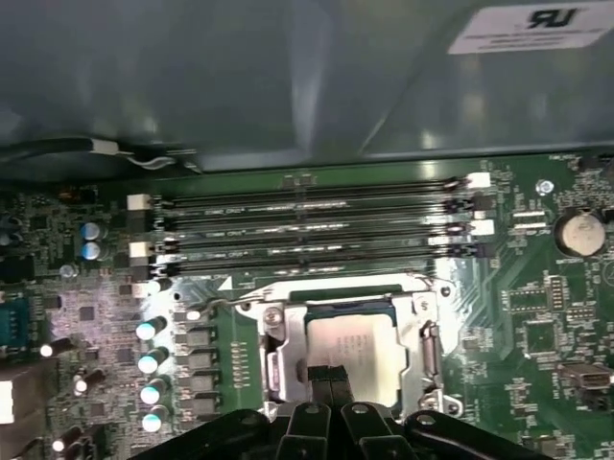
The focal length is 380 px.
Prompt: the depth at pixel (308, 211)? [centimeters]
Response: 17.8

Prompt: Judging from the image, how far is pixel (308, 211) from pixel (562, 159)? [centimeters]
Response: 12.6

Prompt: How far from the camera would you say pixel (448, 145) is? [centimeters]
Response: 16.6

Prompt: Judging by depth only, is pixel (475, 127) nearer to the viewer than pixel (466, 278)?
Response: Yes

